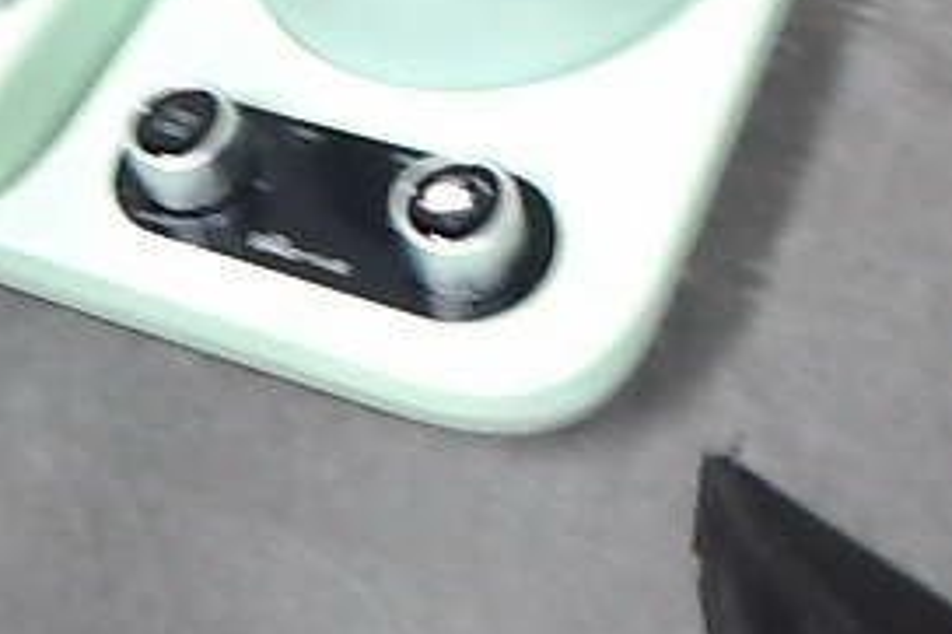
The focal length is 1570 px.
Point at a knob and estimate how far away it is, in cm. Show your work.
Pixel: (187, 134)
Opposite edges: (187, 89), (187, 211)
Span in pixels = 211 - 89 = 122 px
Physical span ~ 3.5 cm
Distance from the camera = focal length * physical span / span in pixels = 1570 * 3.5 / 122 = 45.0 cm
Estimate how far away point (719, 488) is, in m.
0.118
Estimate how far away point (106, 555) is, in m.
0.447
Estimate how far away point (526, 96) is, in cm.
45.0
